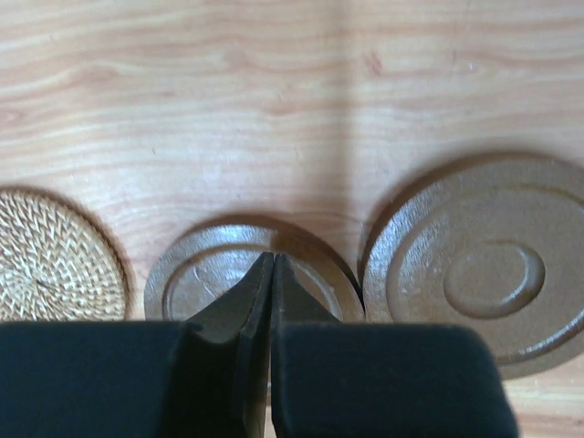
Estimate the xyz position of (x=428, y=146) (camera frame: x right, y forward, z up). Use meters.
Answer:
(0.055, 0.141, 0.028)

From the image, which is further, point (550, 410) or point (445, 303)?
point (550, 410)

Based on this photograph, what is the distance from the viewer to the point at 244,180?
0.509 feet

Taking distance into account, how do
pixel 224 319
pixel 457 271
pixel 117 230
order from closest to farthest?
pixel 224 319, pixel 457 271, pixel 117 230

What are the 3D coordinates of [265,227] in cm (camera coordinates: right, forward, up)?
(-1.0, 15.5, -0.5)

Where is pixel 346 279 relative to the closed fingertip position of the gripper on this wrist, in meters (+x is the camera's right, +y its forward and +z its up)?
(0.032, 0.011, -0.009)

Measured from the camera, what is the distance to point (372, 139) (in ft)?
0.466

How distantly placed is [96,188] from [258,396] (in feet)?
0.438

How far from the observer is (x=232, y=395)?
58mm

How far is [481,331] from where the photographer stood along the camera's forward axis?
16.0cm

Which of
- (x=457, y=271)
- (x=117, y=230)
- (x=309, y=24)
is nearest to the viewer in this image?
(x=309, y=24)

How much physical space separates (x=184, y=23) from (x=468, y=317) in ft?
0.561

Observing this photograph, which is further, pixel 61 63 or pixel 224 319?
pixel 61 63

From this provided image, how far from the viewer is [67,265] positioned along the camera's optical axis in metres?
0.178

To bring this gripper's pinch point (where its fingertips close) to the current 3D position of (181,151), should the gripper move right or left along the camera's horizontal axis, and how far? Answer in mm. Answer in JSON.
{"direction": "left", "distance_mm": 41}

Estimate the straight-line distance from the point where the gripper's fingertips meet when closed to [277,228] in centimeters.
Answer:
1.7

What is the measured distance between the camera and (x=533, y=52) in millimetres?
124

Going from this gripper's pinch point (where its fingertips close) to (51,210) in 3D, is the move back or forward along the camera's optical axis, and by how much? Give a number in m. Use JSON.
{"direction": "forward", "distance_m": 0.019}

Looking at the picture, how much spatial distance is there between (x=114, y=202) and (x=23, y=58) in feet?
0.224

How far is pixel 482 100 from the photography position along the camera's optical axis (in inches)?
5.19

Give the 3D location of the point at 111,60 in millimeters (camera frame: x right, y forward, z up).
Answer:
(-72, 142, 63)

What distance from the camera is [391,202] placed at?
0.496 ft

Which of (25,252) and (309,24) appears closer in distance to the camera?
(309,24)

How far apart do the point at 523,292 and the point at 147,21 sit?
19.0 centimetres

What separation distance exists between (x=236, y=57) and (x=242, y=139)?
0.103 ft

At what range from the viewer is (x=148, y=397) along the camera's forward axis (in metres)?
0.030
